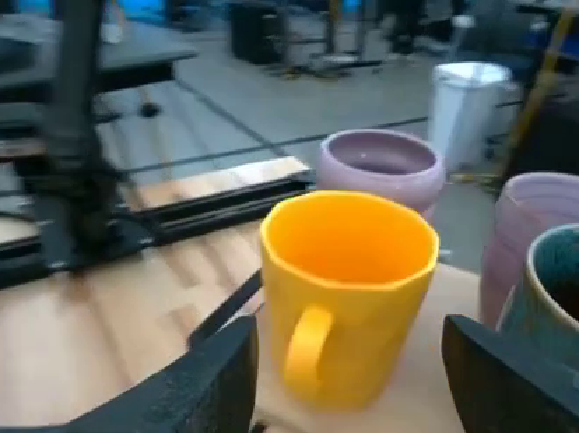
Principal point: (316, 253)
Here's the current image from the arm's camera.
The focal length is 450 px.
Operator: Measured from the camera, what are the coordinates of the ribbed lavender mug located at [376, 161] along x right, y down, z forward? Please use cm.
Robot: 4.4, -6.4, 31.0
Operator: How is the handle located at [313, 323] positioned relative to the camera? Give its x, y, z in cm, where the axes are x right, y down, z forward.
Robot: 0.1, 2.9, 18.9
